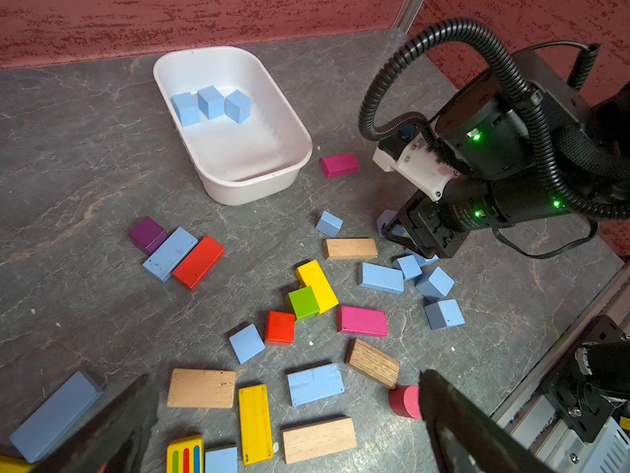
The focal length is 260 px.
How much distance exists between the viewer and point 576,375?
394 millimetres

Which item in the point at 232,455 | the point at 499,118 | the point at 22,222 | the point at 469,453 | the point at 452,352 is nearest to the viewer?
the point at 469,453

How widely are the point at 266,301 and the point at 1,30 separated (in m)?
0.524

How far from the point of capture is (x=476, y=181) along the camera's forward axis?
0.908ft

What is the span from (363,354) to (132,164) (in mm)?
385

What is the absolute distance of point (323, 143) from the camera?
47.7cm

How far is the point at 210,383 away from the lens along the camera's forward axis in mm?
245

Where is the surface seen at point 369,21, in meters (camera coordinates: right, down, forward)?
(0.138, -0.527, 0.709)

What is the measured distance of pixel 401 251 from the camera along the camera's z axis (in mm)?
421

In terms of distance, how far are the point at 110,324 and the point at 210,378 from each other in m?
0.124

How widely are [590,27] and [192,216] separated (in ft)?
2.483

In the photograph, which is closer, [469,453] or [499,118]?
[469,453]

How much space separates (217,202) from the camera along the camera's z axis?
0.363 metres

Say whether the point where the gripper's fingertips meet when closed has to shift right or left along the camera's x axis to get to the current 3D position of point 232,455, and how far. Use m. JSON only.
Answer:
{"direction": "left", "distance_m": 0.068}

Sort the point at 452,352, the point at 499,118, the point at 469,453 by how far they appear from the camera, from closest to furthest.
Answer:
the point at 469,453
the point at 499,118
the point at 452,352

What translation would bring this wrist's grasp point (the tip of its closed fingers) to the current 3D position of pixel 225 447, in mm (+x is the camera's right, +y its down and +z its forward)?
(-76, 138, 150)

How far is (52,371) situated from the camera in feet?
0.761

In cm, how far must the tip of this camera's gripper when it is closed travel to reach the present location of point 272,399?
22.3

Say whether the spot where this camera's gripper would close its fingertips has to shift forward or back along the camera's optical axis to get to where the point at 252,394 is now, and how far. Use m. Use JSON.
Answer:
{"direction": "forward", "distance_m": 0.171}

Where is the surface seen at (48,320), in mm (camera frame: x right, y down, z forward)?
(-276, 81, 246)

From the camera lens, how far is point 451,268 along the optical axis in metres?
0.437

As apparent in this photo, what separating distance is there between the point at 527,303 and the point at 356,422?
0.334 metres

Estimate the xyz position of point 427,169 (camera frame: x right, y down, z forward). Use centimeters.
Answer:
(11.6, -6.7, 29.4)

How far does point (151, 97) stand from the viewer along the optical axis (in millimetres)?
406

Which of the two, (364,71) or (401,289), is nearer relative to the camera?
(401,289)

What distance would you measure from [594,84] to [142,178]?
0.804 meters

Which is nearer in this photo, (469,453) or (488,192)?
(469,453)
